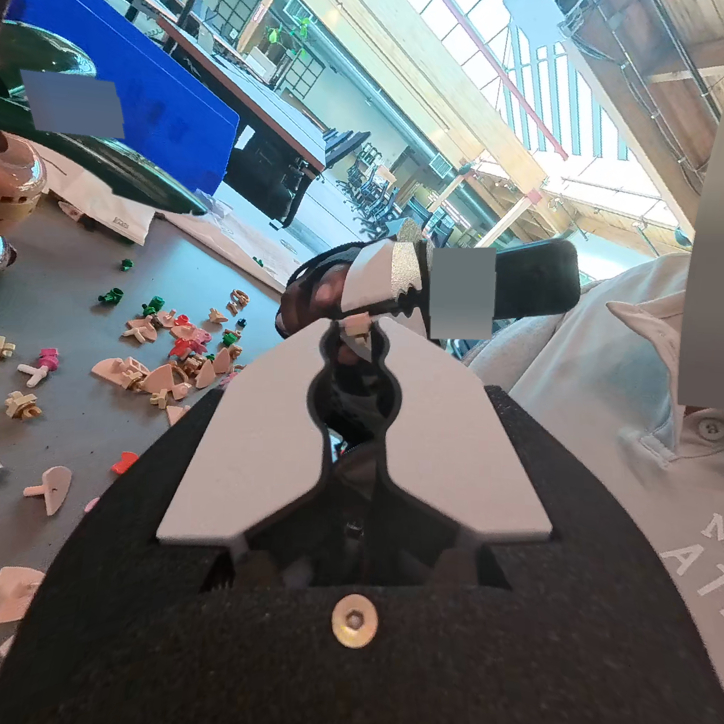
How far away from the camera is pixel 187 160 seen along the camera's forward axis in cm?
40.8

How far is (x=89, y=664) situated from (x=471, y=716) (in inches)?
1.74

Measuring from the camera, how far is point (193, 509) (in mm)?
68

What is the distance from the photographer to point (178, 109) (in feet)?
1.247

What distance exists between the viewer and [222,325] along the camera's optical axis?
325 mm

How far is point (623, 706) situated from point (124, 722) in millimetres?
54

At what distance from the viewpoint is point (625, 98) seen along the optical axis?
3.569 m

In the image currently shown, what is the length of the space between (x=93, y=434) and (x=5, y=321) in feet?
0.242

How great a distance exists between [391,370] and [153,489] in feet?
0.191

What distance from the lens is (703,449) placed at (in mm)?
208

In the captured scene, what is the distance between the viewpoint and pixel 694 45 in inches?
124.37

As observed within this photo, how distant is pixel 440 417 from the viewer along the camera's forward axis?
0.284 ft

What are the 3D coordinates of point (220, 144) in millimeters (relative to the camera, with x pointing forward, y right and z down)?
(403, -150, -231)

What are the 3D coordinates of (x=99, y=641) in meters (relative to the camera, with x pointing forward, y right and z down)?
(0.052, -0.035, 0.036)

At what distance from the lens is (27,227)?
0.798 feet

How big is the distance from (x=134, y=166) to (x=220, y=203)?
40.7 cm

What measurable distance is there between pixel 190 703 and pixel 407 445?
0.164ft

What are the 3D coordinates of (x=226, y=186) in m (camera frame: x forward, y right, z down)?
(0.623, -0.222, -0.288)
